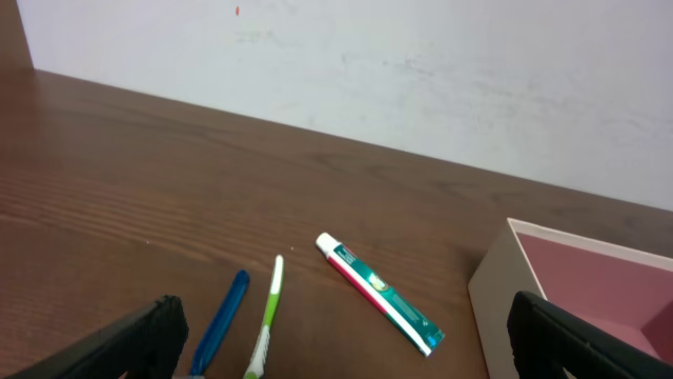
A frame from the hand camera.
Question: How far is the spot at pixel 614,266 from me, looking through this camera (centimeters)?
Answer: Around 31.6 centimeters.

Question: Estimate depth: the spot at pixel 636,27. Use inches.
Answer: Around 19.2 inches.

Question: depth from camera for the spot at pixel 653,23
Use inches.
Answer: Around 19.1 inches.

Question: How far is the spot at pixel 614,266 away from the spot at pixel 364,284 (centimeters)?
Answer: Around 23.5 centimeters.

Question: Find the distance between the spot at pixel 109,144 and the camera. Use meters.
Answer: Around 0.441 meters.

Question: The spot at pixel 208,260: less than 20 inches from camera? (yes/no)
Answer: Yes.

